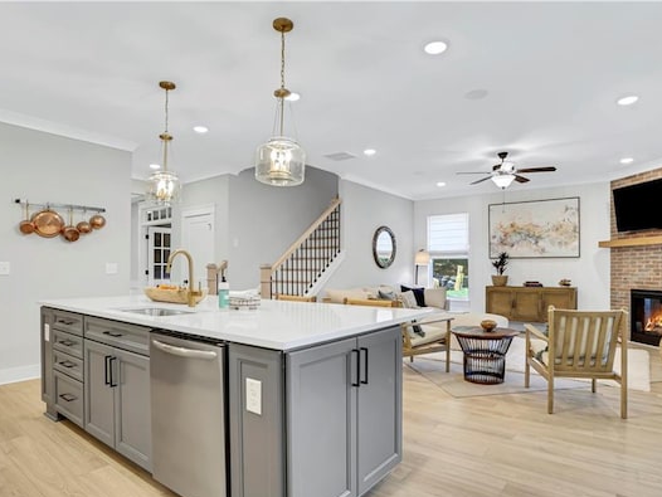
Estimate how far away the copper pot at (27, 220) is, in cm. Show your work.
Opposite edges: (23, 203), (30, 234)
Real span: about 34.2 cm
Span in pixels = sqrt((30 - 23)^2 + (234 - 203)^2) = 32 px
Focal length: about 420 px
Distance = focal length * real span / span in pixels = 420 * 34.2 / 32 = 448.9 cm
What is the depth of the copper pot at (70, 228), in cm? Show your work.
Opposite edges: (68, 209), (77, 240)
Real span: about 36.3 cm
Span in pixels = sqrt((77 - 68)^2 + (240 - 209)^2) = 32 px
Distance = focal length * real span / span in pixels = 420 * 36.3 / 32 = 476.4 cm
